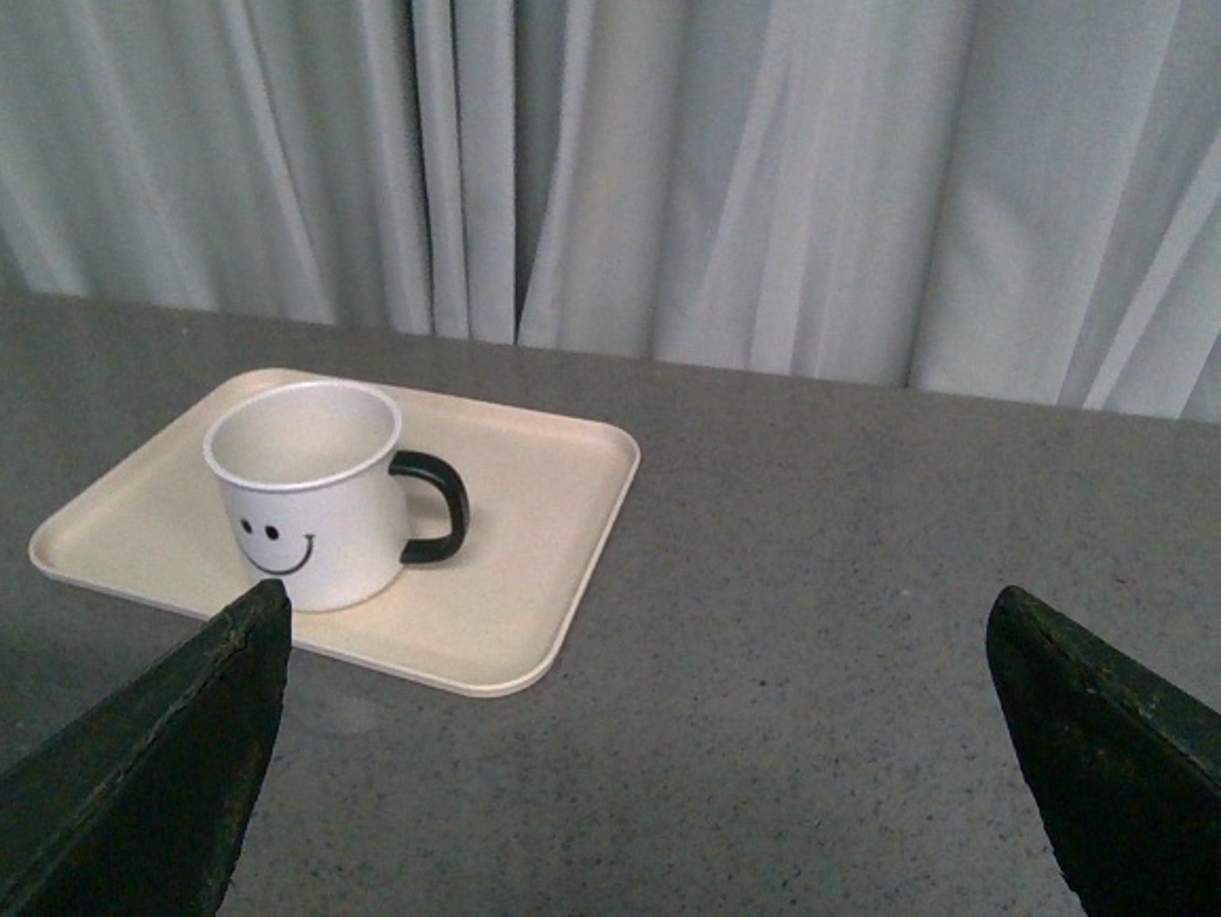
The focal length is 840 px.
- gripper opening for the mug: 9.6 centimetres
- viewer distance to the mug: 45.4 centimetres
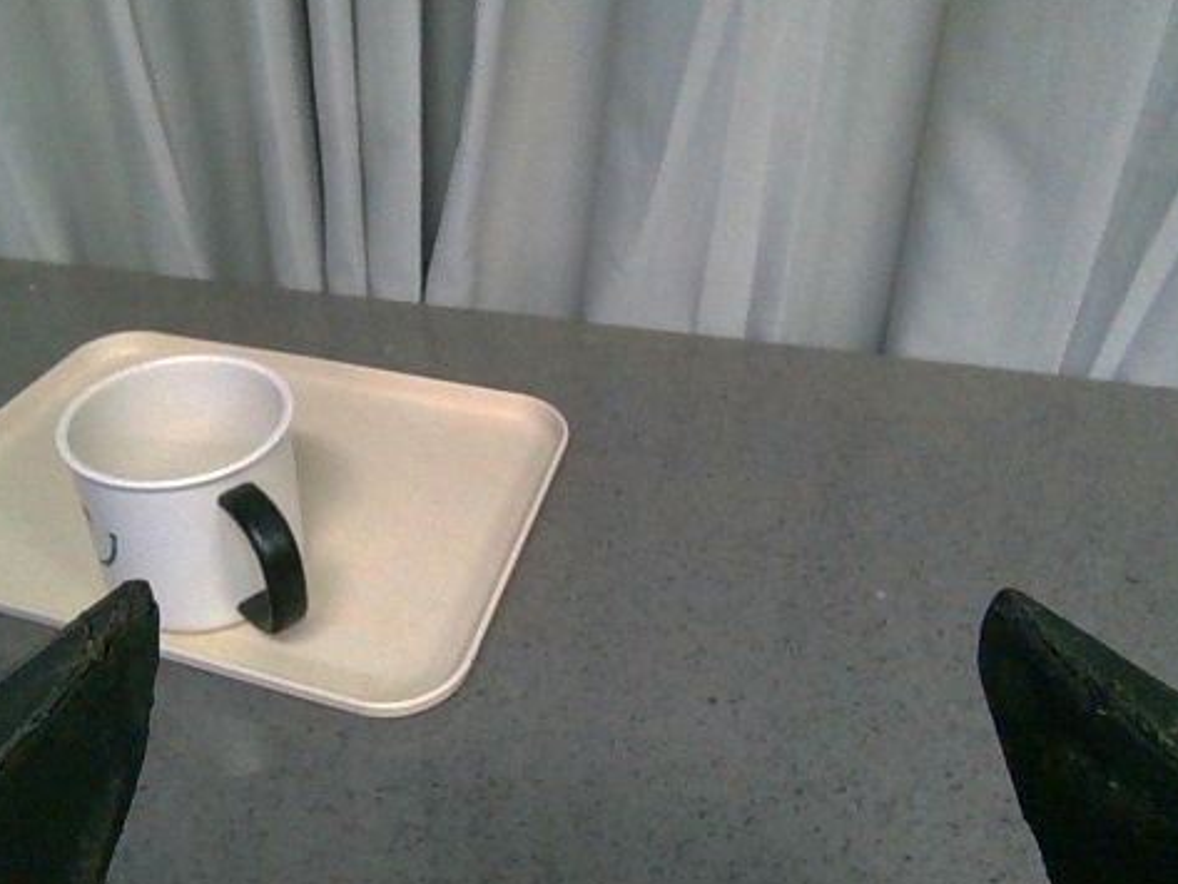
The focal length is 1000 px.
- viewer distance to the mug: 45.8 centimetres
